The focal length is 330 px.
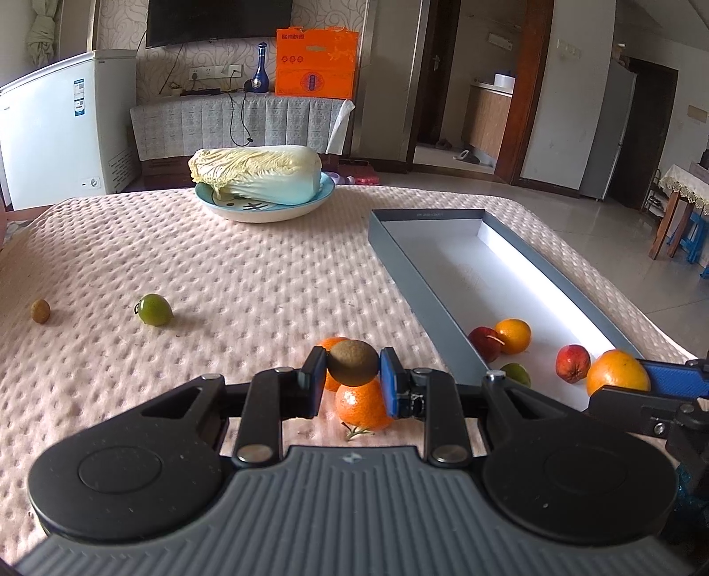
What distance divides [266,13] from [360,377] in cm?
209.7

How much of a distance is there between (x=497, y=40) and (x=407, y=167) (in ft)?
7.181

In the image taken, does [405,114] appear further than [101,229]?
Yes

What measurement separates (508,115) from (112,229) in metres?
2.829

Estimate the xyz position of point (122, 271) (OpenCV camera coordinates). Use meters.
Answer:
(-0.255, -0.007, 0.300)

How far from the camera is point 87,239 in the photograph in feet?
1.118

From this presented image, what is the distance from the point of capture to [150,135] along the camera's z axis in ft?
4.680

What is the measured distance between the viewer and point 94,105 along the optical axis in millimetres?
1063

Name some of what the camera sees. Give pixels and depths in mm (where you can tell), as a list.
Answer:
- partly hidden green fruit [516,374]
- grey box [447,328]: 243 mm
- napa cabbage [257,177]: 412 mm
- brown kiwi [353,368]: 144 mm

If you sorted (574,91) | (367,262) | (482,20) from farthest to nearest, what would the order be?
(482,20) > (574,91) > (367,262)

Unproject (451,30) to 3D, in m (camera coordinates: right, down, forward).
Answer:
(1.003, -2.533, 2.588)

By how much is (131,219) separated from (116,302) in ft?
0.630

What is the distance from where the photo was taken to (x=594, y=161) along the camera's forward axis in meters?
2.427

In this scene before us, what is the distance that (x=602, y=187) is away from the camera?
8.627 ft

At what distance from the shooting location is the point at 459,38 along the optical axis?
264.2 cm

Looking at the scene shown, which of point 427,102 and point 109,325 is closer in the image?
point 109,325

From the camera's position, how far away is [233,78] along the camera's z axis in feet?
5.501

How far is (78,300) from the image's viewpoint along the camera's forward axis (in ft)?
0.829
